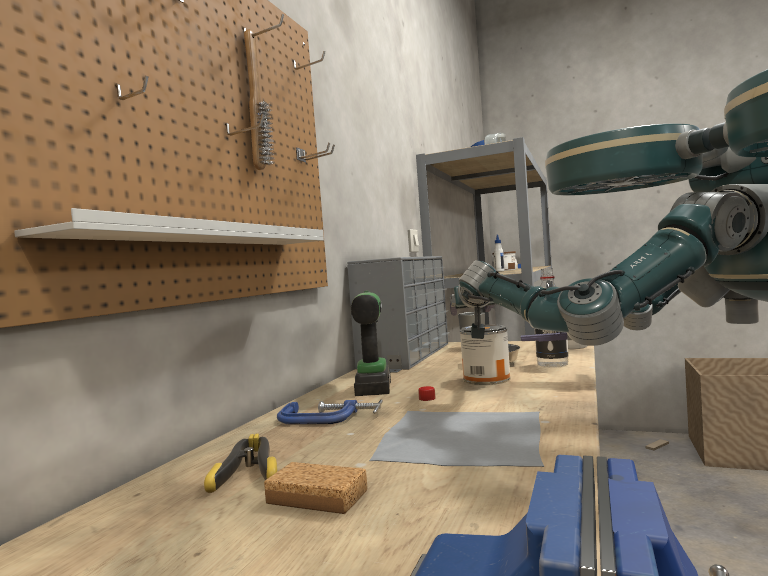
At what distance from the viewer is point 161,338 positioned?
78.0 cm

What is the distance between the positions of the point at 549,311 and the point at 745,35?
10.247ft

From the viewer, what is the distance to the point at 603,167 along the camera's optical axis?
0.757 metres

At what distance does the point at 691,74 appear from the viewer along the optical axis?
9.662 ft

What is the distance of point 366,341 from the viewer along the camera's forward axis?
1100 mm

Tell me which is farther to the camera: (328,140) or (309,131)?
(328,140)

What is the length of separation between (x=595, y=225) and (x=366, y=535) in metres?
3.079

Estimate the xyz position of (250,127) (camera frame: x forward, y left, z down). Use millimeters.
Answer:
(890, 238, -286)

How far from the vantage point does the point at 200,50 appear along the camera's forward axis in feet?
2.827

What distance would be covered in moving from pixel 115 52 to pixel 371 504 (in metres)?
0.698

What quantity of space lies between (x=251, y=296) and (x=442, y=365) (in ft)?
1.924

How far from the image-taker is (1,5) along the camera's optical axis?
22.30 inches

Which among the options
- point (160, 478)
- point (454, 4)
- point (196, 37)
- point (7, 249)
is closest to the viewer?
point (7, 249)

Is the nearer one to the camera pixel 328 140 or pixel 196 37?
pixel 196 37

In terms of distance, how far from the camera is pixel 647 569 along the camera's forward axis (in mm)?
232

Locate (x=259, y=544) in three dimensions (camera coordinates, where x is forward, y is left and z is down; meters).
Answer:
(0.514, 0.128, 0.264)

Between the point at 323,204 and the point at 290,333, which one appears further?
the point at 323,204

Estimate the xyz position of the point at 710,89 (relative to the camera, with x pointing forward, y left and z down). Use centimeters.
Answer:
(291.4, -190.5, -115.8)

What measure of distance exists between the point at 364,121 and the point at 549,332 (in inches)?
33.51

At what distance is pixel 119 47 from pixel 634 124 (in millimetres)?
3116

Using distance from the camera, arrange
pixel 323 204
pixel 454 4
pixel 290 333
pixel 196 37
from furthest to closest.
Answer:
1. pixel 454 4
2. pixel 323 204
3. pixel 290 333
4. pixel 196 37

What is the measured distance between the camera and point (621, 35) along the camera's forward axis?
120.85 inches

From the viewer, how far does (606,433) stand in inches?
125.20
